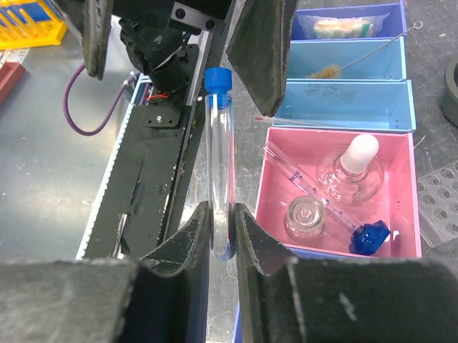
**Question:** Measured only along the gripper's pointing direction, how far away from the fingertips is the pink bin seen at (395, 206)?
A. 17.8cm B. 6.1cm C. 10.4cm D. 3.5cm
**Answer:** C

**Question:** Is the pink bin leftwards compared to the claw?
A. No B. Yes
**Answer:** A

